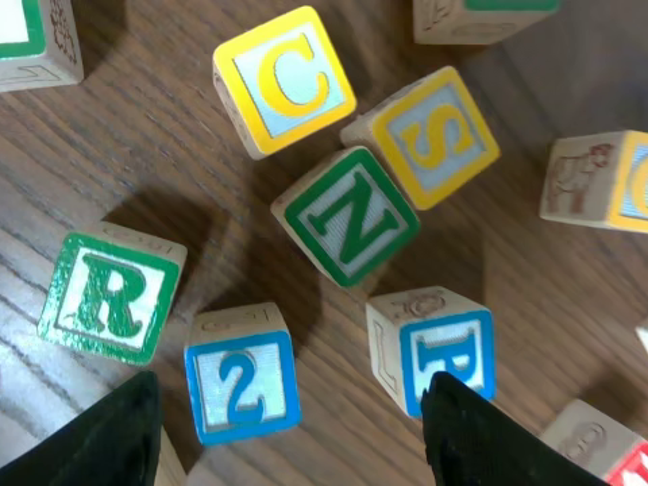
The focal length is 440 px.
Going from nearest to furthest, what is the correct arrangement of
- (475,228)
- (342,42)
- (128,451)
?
1. (128,451)
2. (342,42)
3. (475,228)

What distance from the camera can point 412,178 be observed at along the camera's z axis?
0.125 m

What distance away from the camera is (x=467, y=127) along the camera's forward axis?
0.416ft

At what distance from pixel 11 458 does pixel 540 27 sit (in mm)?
235

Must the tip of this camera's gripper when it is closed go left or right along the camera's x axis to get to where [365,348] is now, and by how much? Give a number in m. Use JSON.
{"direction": "right", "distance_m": 0.023}

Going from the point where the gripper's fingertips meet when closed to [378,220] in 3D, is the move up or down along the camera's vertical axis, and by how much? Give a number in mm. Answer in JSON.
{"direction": "up", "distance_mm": 40}

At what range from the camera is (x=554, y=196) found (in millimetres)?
164

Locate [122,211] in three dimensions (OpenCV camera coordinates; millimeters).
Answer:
(-65, -10, 135)

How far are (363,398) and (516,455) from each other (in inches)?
4.09

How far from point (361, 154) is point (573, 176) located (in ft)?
0.276

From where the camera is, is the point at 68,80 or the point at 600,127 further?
the point at 600,127

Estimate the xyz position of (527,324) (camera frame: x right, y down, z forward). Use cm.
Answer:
(7.8, 3.2, 17.6)

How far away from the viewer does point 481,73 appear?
158 mm

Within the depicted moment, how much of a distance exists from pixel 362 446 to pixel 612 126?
0.503 feet

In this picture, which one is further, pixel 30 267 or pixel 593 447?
pixel 593 447

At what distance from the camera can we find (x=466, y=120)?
126mm

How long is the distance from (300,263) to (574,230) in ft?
0.352

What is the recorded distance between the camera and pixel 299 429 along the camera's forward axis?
0.523 feet

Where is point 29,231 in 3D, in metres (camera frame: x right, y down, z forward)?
(-0.092, -0.004, 0.129)

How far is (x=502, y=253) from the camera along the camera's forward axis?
169 mm

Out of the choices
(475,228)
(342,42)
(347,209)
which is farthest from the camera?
(475,228)

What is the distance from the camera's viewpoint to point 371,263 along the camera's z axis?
0.410 feet

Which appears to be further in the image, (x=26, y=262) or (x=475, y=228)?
(x=475, y=228)

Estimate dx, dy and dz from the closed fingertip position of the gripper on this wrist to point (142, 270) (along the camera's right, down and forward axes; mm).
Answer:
(-39, -27, 16)

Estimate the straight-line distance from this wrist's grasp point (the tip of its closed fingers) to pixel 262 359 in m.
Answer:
0.028

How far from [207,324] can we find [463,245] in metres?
0.096

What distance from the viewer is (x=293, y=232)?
122mm
